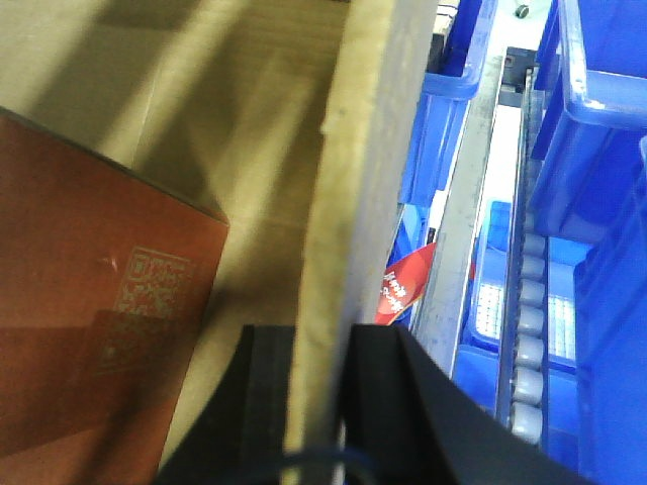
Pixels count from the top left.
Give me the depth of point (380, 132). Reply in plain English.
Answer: Around 96 millimetres.
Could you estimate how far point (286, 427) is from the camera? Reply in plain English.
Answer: I'd say 77 millimetres.
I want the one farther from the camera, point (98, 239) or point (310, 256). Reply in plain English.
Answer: Point (98, 239) is further.
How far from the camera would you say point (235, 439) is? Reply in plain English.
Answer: About 75 millimetres from the camera.
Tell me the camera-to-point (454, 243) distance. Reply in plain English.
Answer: About 544 millimetres from the camera.
